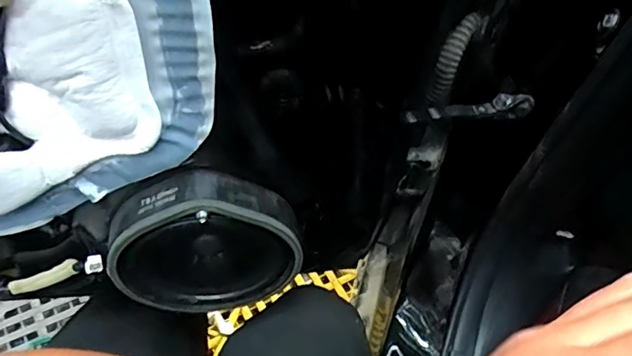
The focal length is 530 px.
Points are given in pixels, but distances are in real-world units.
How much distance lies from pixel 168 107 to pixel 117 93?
1.32 inches

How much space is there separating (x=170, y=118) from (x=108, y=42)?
0.226 feet

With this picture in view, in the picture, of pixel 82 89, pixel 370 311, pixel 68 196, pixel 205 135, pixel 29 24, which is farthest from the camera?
pixel 370 311

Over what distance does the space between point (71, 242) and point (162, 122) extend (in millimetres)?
249

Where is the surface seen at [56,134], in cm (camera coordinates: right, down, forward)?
(-18.8, -3.2, 38.2)

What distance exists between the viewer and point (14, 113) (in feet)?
1.21

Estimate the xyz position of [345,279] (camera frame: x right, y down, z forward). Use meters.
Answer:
(0.058, 0.199, 1.032)

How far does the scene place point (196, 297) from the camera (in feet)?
1.68

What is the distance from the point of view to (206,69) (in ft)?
1.10

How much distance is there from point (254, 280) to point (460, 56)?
0.942 ft

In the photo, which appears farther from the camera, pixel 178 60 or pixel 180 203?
pixel 180 203

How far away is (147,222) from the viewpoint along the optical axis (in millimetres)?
412

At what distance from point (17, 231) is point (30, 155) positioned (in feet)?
0.37

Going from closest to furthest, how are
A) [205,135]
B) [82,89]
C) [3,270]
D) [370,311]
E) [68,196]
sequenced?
1. [82,89]
2. [205,135]
3. [68,196]
4. [3,270]
5. [370,311]

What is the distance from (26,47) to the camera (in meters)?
0.32

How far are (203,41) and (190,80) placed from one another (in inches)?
1.45

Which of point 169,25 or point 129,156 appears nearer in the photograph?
point 169,25

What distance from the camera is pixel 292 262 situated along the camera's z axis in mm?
482

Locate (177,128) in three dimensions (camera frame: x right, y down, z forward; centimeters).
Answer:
(-9.9, -3.5, 37.5)

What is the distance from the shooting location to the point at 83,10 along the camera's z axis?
297 mm

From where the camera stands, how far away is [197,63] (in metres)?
0.33

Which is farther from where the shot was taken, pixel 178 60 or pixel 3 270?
pixel 3 270

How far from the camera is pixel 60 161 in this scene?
0.39 metres
